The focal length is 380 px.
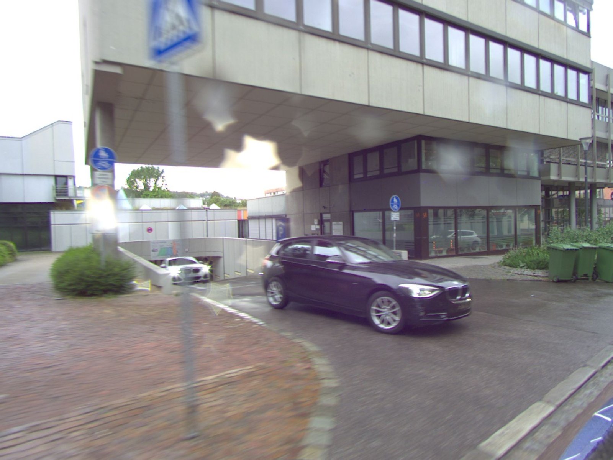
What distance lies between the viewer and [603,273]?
11604mm

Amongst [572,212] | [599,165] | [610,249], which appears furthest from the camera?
[572,212]

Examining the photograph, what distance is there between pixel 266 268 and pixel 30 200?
125ft

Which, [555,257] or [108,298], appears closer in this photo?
[108,298]

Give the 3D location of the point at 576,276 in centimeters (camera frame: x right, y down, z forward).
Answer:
(794, 133, 1131)

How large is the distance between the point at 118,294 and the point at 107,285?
35 cm

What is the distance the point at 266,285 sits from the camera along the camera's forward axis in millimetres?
7919

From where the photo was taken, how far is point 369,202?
65.1 ft

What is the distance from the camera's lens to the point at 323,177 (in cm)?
2370

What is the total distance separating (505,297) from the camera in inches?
339

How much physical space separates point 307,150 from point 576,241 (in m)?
12.4

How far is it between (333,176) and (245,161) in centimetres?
548

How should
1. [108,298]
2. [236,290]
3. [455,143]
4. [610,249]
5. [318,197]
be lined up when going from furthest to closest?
1. [318,197]
2. [455,143]
3. [610,249]
4. [236,290]
5. [108,298]

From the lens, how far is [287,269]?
7388mm

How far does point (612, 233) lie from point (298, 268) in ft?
41.0

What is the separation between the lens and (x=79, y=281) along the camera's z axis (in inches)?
359

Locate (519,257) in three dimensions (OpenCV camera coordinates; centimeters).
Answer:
(718, 87, 1294)

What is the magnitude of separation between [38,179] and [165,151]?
84.3ft

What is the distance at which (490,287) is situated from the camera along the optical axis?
9.89 meters

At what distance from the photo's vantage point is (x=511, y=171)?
20368mm

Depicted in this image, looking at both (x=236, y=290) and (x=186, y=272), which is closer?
(x=236, y=290)

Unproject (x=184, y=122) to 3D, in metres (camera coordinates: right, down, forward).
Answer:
(-0.82, -0.70, 2.54)

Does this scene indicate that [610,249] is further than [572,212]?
No
